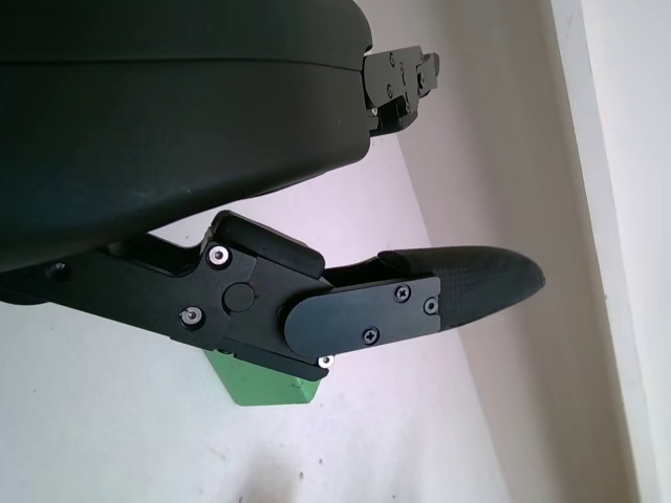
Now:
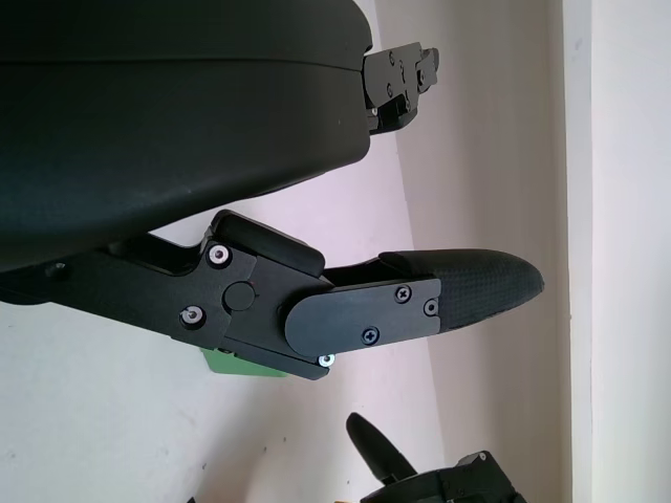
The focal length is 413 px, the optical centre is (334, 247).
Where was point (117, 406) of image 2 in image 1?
[146, 452]
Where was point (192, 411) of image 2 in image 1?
[221, 447]
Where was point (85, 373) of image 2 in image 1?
[110, 425]
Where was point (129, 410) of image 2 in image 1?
[158, 455]
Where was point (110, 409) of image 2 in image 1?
[139, 456]
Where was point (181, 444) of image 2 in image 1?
[215, 481]
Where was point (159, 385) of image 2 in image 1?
[185, 425]
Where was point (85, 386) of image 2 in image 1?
[111, 437]
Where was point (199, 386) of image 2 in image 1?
[226, 421]
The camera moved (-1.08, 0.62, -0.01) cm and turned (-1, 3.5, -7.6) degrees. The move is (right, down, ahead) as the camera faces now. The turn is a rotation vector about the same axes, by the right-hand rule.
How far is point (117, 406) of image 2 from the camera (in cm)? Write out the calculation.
In image 1: (146, 452)
Lens distortion: small
Without the rotation = (146, 452) rotated by (1, -3.5, 7.6) degrees = (90, 421)
Disparity in x = 90 - 117 = -27 px
Pixels from centre = 90 - 334 = -244 px
Depth = (focal length × move right - pixels from centre × move ahead) / disparity = (413 × (-1.08) - (-244) × (-0.01)) / (-27) = (-446.04 - 2.44) / (-27) = -448.48 / (-27) = 16.6 cm
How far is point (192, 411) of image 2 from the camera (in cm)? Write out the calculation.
In image 1: (221, 447)
Lens distortion: small
Without the rotation = (221, 447) rotated by (1, -3.5, 7.6) degrees = (169, 424)
Disparity in x = 169 - 192 = -23 px
Pixels from centre = 169 - 334 = -165 px
Depth = (focal length × move right - pixels from centre × move ahead) / disparity = (413 × (-1.08) - (-165) × (-0.01)) / (-23) = (-446.04 - 1.65) / (-23) = -447.69 / (-23) = 19.5 cm
